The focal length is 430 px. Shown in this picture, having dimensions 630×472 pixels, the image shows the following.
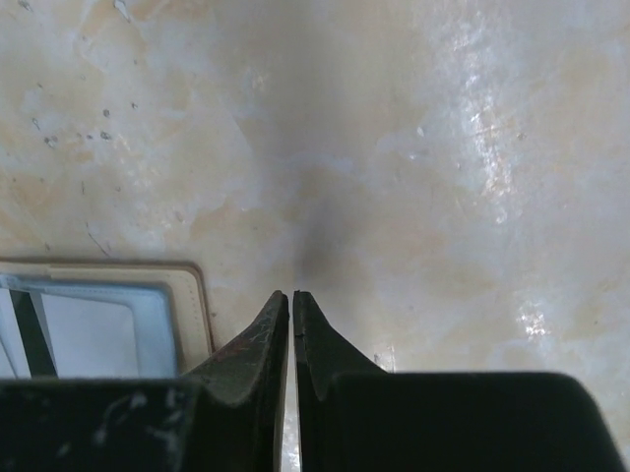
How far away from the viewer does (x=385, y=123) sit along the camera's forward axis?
0.130m

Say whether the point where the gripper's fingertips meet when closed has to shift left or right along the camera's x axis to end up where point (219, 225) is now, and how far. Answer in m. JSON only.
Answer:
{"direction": "left", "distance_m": 0.026}

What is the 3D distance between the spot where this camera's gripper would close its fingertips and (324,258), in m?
0.018

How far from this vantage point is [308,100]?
0.129m

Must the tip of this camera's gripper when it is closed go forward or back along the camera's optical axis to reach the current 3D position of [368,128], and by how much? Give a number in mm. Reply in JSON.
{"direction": "back", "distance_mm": 18}

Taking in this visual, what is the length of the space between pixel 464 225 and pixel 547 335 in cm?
5.6

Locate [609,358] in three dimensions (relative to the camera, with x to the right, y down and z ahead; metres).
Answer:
(0.110, 0.046, 0.159)

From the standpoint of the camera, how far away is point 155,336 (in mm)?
163

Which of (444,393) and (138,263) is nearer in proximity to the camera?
(444,393)

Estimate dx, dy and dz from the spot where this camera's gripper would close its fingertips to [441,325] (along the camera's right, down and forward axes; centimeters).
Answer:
(5.5, 1.2, 1.1)

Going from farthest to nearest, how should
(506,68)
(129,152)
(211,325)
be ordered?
(211,325)
(129,152)
(506,68)

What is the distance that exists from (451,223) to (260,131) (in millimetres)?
69

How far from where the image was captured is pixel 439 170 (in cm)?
13.5

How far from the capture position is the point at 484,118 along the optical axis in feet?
0.416

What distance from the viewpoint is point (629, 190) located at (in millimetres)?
132

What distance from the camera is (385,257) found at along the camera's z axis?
0.149m

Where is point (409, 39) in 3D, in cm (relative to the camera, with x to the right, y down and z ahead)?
(2.6, -5.5, 12.0)

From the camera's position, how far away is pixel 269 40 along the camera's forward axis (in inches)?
4.83

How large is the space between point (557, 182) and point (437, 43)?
57mm

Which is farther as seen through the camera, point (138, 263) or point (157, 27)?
point (138, 263)

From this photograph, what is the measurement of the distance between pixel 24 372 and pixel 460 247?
18.5 centimetres

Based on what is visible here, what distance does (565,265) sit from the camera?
5.71 inches

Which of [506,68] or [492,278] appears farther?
[492,278]

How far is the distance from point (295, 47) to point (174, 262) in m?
0.087

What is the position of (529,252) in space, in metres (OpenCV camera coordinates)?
(0.072, 0.005, 0.144)

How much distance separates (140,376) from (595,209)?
0.177m

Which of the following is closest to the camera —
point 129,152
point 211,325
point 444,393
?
point 444,393
